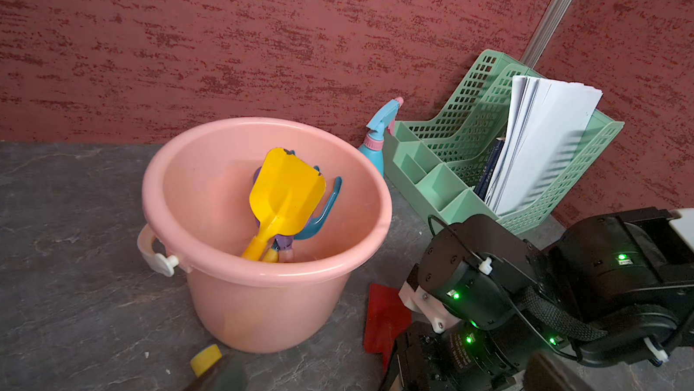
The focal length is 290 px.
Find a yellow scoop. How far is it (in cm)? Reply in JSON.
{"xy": [288, 191], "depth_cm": 33.2}
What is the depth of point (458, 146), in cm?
77.0
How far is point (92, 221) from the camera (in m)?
0.384
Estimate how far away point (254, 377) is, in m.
0.317
